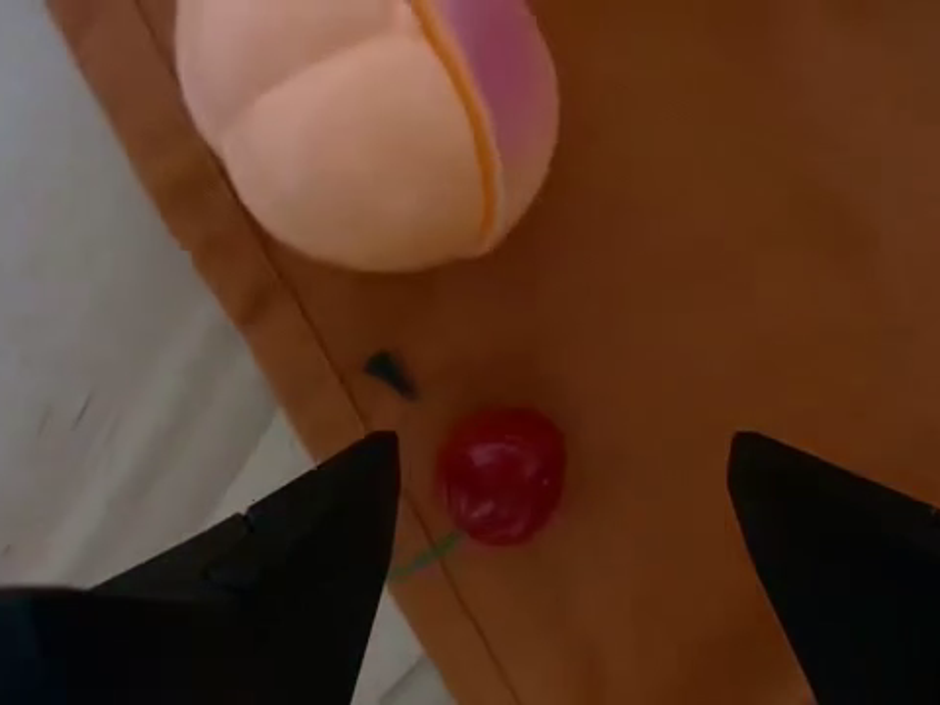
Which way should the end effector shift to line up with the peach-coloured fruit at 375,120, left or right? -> Left
